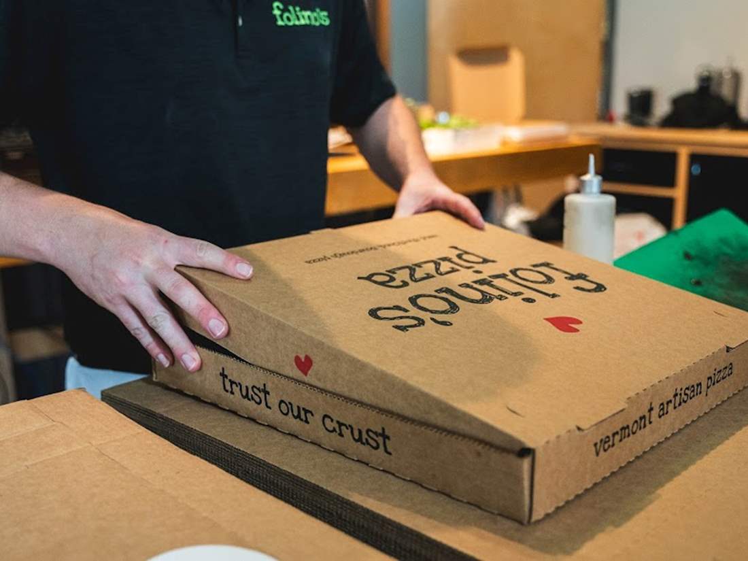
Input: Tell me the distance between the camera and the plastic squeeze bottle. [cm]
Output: Roughly 205 centimetres.
